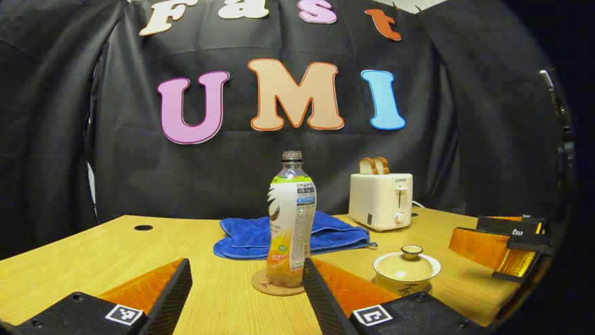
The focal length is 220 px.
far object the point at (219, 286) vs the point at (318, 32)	the point at (318, 32)
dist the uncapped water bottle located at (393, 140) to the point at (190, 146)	not in the image
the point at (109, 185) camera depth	57 centimetres
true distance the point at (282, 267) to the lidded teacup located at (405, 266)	17 centimetres
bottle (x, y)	(291, 218)
